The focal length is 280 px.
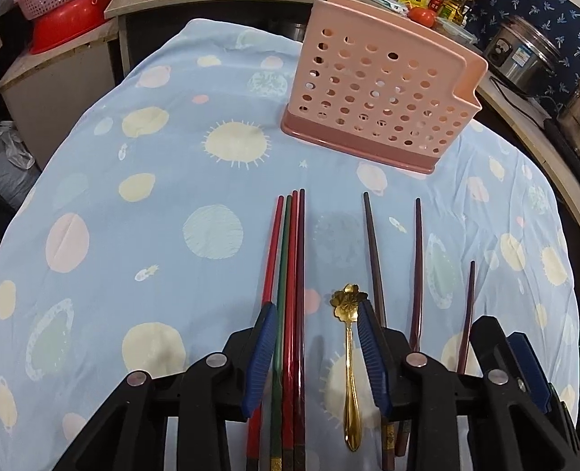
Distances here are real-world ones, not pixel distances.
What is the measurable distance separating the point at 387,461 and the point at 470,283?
0.180 meters

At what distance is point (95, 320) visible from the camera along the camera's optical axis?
15.3 centimetres

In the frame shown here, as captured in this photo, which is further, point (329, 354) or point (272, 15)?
point (272, 15)

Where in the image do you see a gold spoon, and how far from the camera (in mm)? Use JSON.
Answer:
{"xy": [349, 357], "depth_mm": 177}

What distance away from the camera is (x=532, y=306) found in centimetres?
22.0

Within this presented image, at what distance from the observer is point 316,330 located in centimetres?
18.4

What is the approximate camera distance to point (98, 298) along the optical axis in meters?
0.160

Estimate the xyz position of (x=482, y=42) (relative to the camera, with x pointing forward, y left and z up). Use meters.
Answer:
(0.825, -0.877, 0.922)

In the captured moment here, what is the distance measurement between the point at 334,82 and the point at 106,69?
1.935 ft

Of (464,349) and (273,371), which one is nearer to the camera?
(273,371)

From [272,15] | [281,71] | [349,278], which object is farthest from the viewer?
[272,15]

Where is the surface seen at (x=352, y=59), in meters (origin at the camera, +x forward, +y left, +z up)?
(0.192, -0.049, 0.147)

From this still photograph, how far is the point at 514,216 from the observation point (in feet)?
0.940

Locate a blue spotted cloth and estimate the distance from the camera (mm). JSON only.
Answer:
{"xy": [137, 222], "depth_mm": 195}

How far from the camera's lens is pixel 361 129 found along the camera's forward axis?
0.837 ft

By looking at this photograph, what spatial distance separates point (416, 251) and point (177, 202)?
210 millimetres

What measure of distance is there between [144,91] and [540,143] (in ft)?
2.658

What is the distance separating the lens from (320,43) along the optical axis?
190mm

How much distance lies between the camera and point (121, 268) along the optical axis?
0.576 feet

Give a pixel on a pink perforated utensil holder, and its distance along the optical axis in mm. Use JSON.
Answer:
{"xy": [382, 96], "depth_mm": 217}
